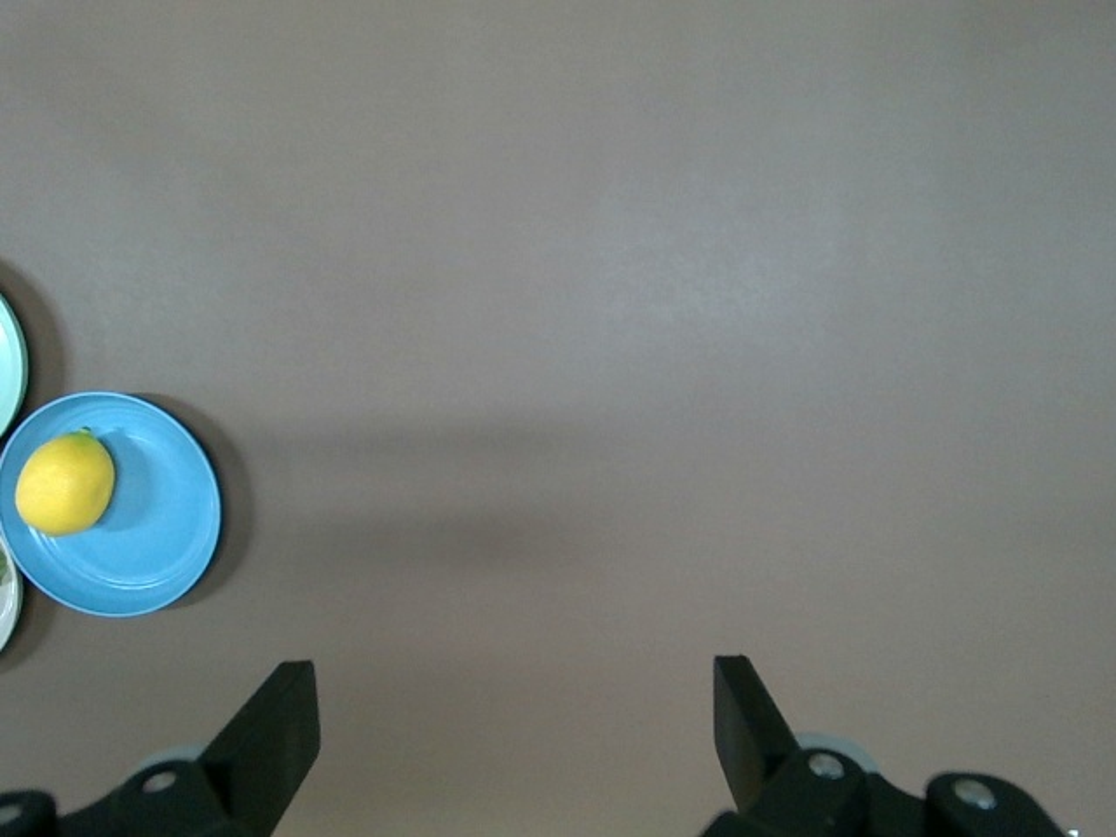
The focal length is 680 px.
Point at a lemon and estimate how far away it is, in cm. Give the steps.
Location: (63, 487)
Opposite edges: (44, 443), (86, 528)
Apparent span = sqrt((86 - 44)^2 + (528 - 443)^2) = 95 px
Real span ≈ 7.6 cm
Depth = focal length * real span / apparent span = 680 * 7.6 / 95 = 54.4 cm
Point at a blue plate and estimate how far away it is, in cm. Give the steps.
Location: (145, 553)
Opposite edges: (110, 393), (110, 616)
Apparent span = 616 - 393 = 223 px
Real span ≈ 19.6 cm
Depth = focal length * real span / apparent span = 680 * 19.6 / 223 = 59.8 cm
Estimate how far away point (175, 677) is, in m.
0.616
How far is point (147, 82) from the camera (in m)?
0.558
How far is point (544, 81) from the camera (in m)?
0.545
